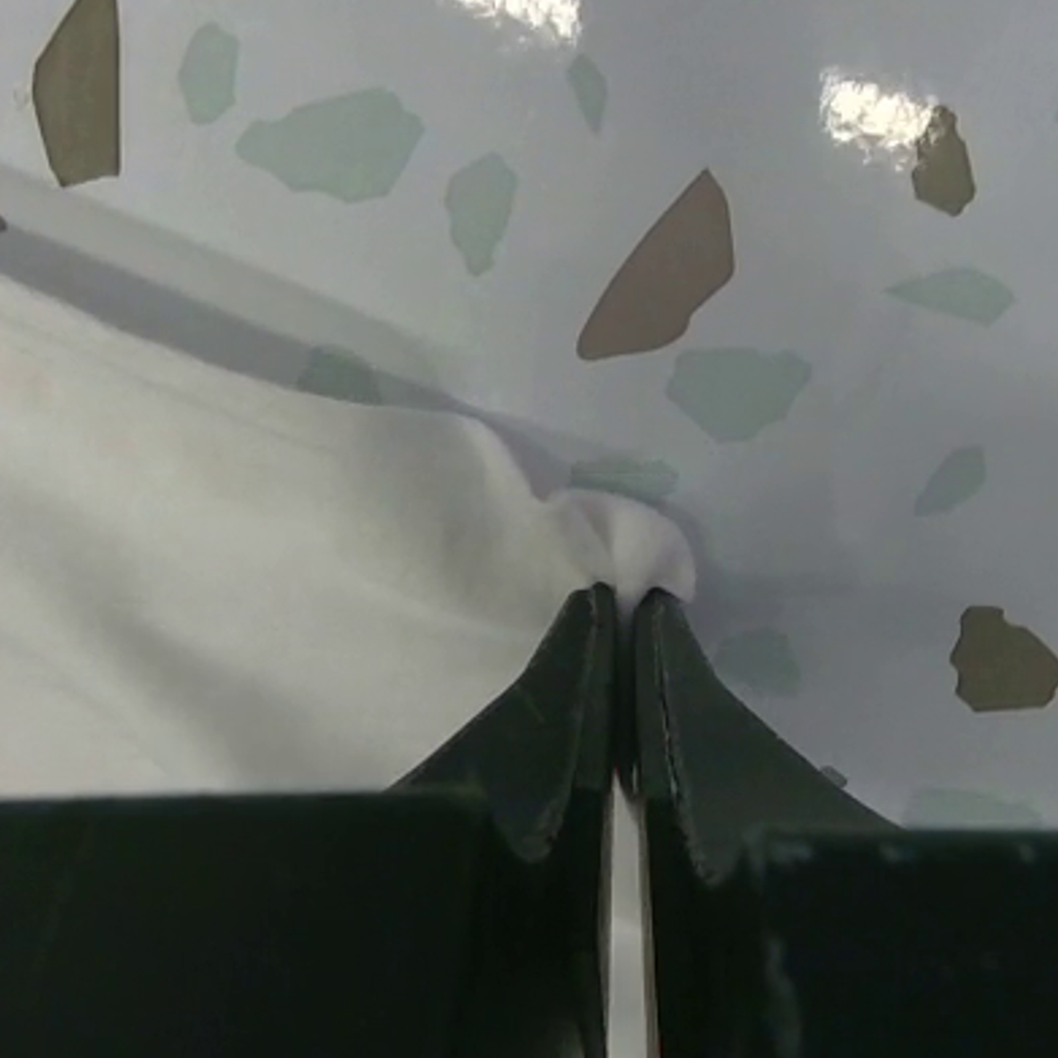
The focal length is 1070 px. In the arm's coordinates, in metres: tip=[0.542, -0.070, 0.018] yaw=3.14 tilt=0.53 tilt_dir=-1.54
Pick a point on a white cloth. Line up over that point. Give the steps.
White cloth: at (69, 556)
Spot straight below the gripper: (626, 610)
Gap right in the image ≈ -0.078 m
Gap up in the image ≈ 0.009 m
Image right, in the arm's axes = (cos(yaw), sin(yaw)) = (cos(3.14), sin(3.14)) = (-1.000, 0.002)
Image up, in the arm's axes = (-sin(yaw), cos(yaw)) = (-0.002, -1.000)
Move = gap right · image right + gap up · image up = -0.078 · (-1.000, 0.002) + 0.009 · (-0.002, -1.000) = (0.078, -0.009) m
Goal = tip + move = (0.542, -0.070) + (0.078, -0.009) = (0.620, -0.079) m
Distance to move = √(0.078² + (-0.009)²) = 0.079 m
Lined up before the move (within 0.02 m)? 0.079 ≥ 0.02, so no
